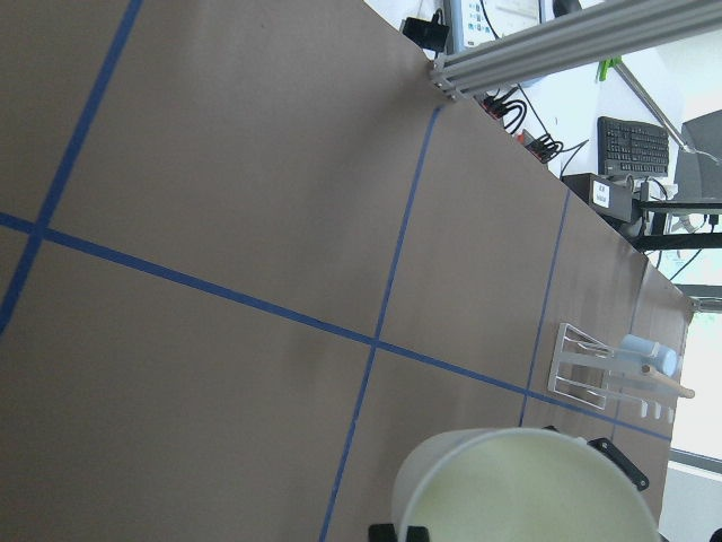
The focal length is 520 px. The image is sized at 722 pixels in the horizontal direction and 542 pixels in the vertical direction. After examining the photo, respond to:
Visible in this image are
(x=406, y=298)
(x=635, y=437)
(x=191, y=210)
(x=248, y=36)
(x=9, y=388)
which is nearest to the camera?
(x=9, y=388)

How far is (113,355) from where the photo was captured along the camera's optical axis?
1.534 feet

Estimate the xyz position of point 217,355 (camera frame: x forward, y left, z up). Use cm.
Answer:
(53.4, 14.7, -8.2)

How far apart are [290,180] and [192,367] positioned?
226mm

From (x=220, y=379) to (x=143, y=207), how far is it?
0.614 feet

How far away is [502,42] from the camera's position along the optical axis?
0.650 metres

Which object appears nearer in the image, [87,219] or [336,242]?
[87,219]

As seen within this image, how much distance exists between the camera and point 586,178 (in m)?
1.155

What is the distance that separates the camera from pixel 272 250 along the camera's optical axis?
57.4cm

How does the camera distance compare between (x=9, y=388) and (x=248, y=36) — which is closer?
(x=9, y=388)

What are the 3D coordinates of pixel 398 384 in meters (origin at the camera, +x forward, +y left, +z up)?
(0.711, -0.050, -0.150)

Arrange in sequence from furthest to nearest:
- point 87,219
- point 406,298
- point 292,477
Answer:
point 406,298
point 292,477
point 87,219

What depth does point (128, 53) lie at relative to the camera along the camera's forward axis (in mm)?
468

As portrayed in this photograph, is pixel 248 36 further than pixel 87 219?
Yes

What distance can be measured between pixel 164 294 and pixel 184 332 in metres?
0.043

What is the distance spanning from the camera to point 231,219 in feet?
1.771

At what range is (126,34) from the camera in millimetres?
467

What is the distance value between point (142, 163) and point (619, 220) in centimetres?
113.4

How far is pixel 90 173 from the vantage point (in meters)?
0.451

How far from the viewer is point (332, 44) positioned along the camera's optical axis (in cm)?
62.0

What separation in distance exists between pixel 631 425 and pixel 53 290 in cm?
125.9

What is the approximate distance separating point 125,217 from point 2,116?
0.118 meters

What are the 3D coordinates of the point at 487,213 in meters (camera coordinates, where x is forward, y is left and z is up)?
(0.836, -0.201, 0.096)
